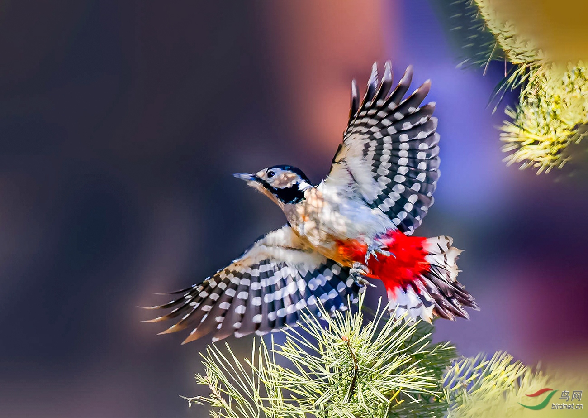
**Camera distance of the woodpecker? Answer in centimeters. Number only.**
53.9

